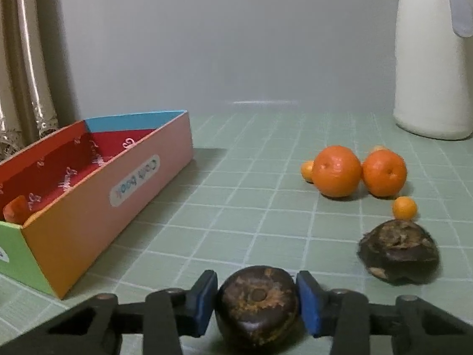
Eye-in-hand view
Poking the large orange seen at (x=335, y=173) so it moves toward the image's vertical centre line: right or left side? right
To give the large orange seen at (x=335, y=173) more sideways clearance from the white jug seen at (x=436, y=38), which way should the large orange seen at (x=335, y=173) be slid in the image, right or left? left
